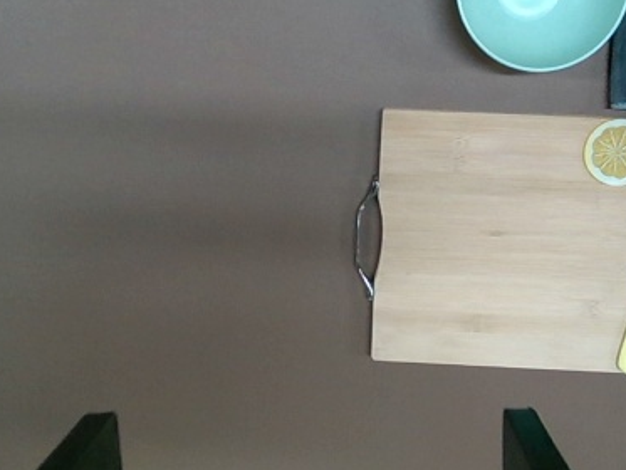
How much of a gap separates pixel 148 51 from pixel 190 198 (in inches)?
5.36

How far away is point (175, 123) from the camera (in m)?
0.583

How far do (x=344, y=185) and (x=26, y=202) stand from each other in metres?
0.298

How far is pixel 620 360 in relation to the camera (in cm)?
59.3

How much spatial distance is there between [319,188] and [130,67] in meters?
0.198

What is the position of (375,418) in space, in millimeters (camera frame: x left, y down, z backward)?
(-62, 178, -646)

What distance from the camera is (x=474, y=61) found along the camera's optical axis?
21.30 inches

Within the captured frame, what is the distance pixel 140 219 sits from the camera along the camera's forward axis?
2.010 ft

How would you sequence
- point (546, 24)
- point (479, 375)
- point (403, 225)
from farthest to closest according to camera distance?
point (479, 375)
point (403, 225)
point (546, 24)

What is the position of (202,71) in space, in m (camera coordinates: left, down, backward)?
(0.097, -0.144, -0.568)

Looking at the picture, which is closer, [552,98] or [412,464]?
[552,98]

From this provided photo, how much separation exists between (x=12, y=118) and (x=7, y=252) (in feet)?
0.424

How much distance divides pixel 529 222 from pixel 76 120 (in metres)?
0.416

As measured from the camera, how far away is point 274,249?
23.92 inches

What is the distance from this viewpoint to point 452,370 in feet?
2.041

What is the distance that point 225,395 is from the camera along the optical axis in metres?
0.655

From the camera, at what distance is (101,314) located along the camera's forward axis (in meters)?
0.645

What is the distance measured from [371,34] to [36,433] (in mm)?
518

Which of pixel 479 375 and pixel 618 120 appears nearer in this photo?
pixel 618 120

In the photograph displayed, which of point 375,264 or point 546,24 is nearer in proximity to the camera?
point 546,24

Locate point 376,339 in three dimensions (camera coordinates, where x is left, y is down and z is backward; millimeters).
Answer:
(-61, 97, -616)

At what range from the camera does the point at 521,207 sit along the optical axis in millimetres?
564

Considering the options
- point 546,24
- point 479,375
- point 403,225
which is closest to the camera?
point 546,24
